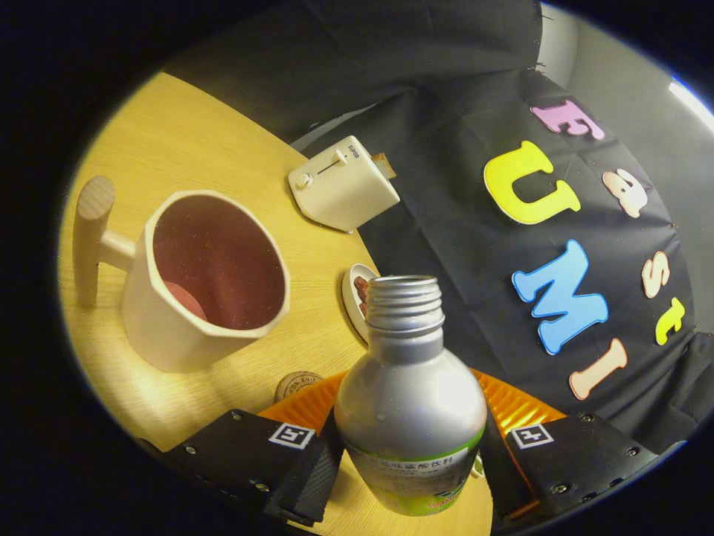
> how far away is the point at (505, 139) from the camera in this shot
Roughly 25.8 inches.
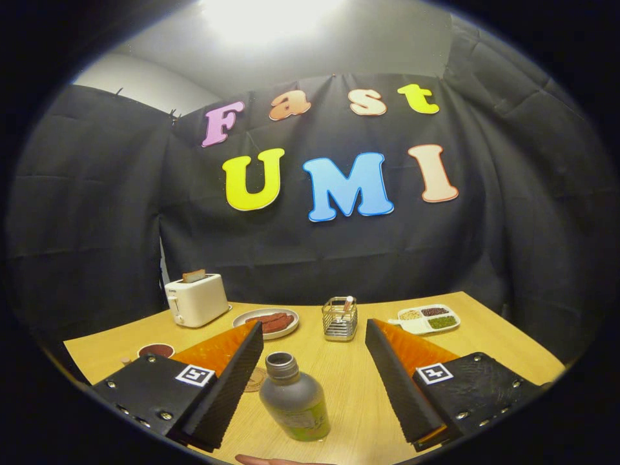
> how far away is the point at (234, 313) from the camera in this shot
Roughly 26.7 inches.
